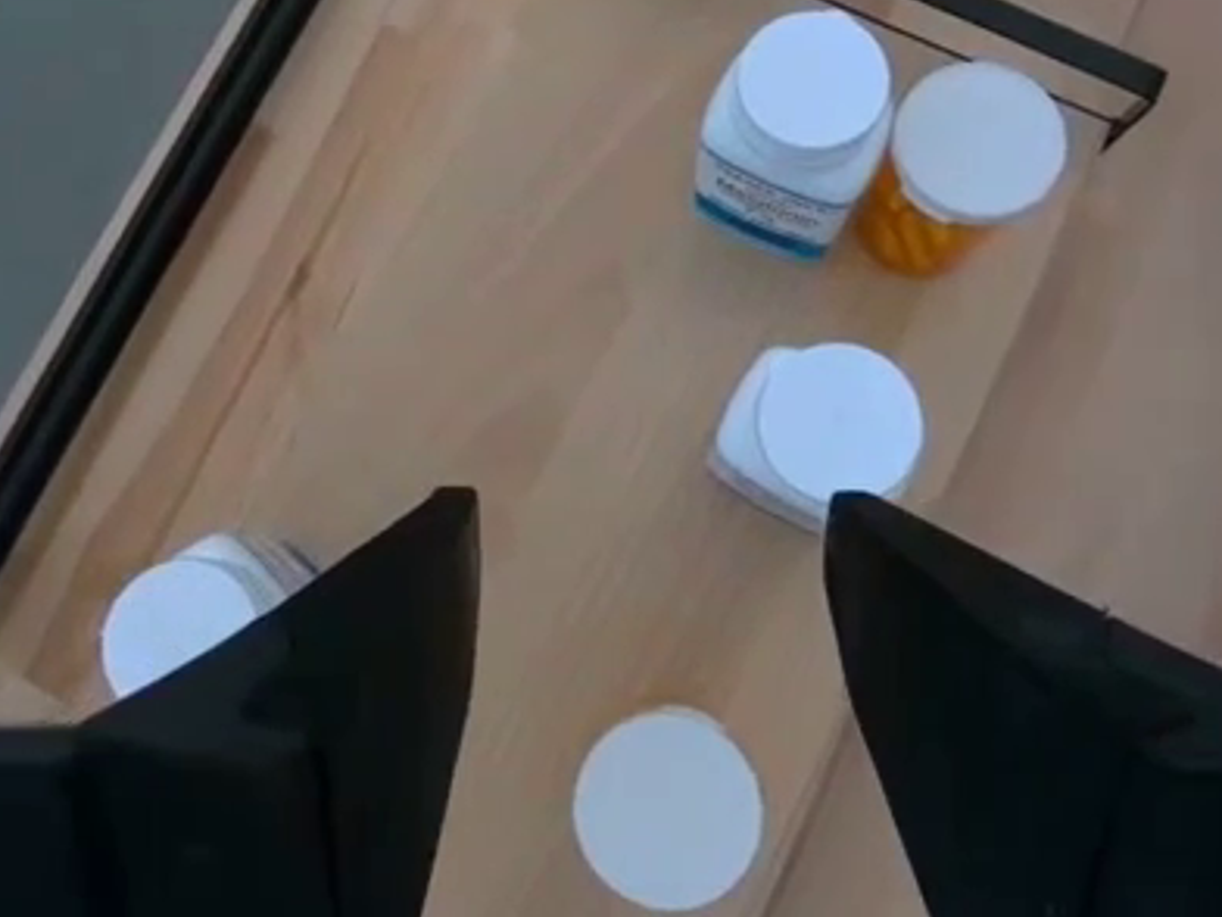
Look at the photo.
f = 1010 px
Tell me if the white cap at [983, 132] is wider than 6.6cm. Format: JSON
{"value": false}
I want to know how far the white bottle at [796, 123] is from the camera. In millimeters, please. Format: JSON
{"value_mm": 255}
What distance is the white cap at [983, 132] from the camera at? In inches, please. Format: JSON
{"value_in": 10.6}
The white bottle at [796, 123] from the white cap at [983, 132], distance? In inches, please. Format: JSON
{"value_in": 2.2}
